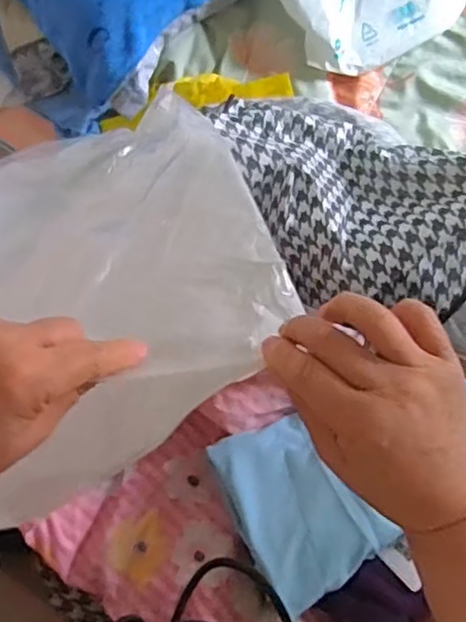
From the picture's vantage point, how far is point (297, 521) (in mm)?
635

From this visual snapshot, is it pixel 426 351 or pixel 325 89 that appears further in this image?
pixel 325 89

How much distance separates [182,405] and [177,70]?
0.595 m

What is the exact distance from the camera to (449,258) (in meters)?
0.679

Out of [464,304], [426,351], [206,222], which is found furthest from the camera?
[464,304]

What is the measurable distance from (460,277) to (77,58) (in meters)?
0.513

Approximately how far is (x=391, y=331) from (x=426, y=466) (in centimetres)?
6.4

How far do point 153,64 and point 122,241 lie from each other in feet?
1.485

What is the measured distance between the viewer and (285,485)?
655 millimetres

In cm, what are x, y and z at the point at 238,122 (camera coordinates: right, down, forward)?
(0.6, -20.4, 67.5)

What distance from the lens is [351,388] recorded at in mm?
307

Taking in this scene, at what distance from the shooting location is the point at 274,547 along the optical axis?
62.1cm

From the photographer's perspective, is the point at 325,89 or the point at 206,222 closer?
the point at 206,222

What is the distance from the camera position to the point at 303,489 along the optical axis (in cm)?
65.2

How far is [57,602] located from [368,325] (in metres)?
0.591

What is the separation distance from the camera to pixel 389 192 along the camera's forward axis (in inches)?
27.22

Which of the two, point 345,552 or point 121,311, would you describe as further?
point 345,552

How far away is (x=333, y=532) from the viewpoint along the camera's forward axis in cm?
62.6

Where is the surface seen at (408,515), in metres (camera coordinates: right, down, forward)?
(0.082, 0.095, 0.317)

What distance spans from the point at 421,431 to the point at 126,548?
475mm

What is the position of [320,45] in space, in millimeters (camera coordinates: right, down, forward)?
(115, -349, 812)

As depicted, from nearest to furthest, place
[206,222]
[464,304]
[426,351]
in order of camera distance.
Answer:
[426,351] → [206,222] → [464,304]

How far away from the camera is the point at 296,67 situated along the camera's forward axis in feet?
2.837
